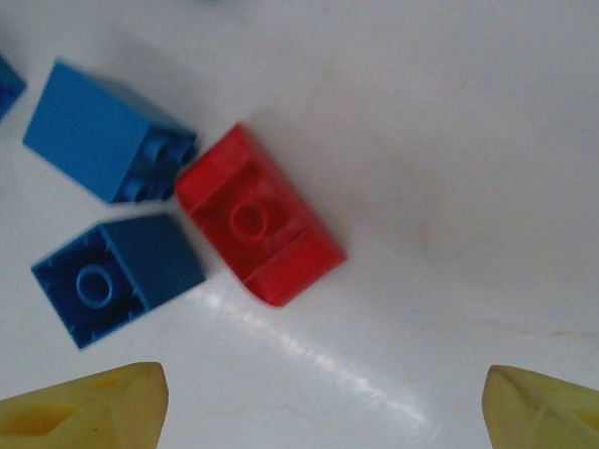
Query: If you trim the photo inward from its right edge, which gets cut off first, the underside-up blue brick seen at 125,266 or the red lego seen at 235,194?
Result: the red lego
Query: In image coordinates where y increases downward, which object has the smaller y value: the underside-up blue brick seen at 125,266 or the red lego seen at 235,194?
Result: the red lego
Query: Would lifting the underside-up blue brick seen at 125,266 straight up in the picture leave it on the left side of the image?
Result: yes
